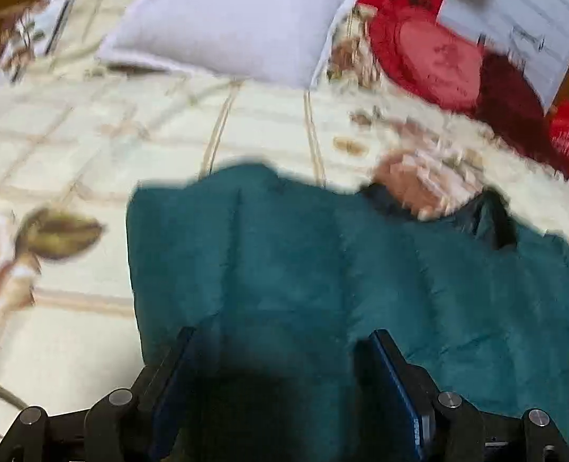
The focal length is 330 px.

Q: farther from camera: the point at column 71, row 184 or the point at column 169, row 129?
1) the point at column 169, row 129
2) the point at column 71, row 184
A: 1
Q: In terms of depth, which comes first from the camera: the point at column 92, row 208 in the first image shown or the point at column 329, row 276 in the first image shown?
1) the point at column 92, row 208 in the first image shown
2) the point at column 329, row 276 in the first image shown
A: 2
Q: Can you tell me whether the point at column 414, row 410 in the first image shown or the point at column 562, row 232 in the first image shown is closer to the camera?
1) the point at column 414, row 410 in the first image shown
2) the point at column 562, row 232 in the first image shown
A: 1
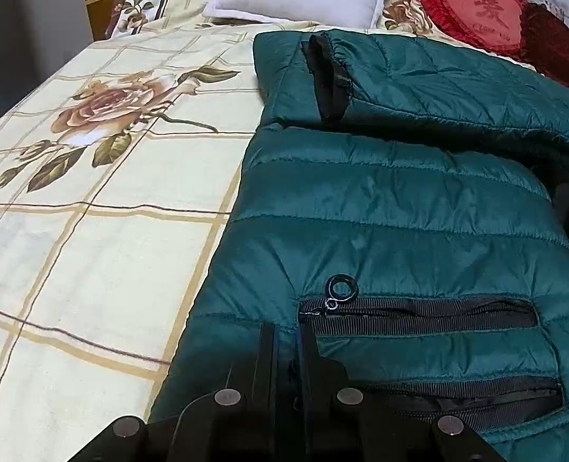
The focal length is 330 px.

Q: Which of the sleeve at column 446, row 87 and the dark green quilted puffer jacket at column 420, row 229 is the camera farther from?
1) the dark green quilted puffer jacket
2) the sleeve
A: 2
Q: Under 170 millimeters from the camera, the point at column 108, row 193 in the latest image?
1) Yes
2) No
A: 2
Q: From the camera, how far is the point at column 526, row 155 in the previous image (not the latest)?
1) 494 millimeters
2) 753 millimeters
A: 2
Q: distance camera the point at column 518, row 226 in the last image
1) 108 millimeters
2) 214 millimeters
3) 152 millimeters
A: 3
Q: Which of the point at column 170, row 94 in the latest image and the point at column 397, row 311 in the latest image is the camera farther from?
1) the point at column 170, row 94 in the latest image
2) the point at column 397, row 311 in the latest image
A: 1
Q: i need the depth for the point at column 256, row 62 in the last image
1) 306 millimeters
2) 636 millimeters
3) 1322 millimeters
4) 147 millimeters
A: 1
